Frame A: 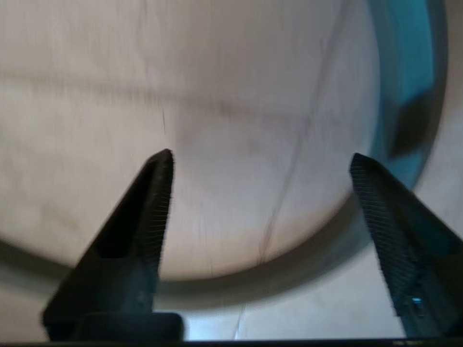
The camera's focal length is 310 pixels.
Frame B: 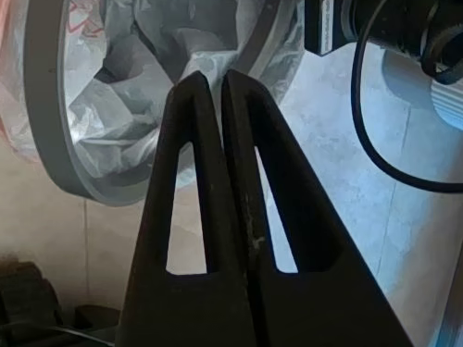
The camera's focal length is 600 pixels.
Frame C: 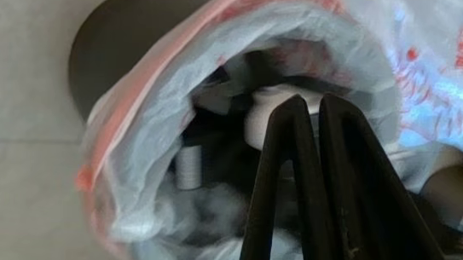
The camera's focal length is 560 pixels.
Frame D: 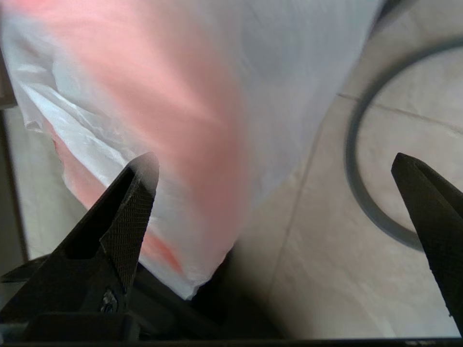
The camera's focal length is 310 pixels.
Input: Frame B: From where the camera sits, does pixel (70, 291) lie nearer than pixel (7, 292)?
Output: no
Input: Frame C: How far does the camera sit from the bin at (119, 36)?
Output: roughly 55.6 cm
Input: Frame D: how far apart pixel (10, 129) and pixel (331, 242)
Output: roughly 73.8 cm
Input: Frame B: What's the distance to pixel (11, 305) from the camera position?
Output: roughly 66.2 cm
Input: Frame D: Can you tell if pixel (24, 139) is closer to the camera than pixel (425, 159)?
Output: no
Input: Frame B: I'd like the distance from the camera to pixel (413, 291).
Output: roughly 132.2 cm
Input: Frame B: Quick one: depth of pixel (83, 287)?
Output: roughly 83.2 cm
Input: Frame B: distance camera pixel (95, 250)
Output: roughly 82.2 cm
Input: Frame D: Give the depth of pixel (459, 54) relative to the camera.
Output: roughly 29.7 cm
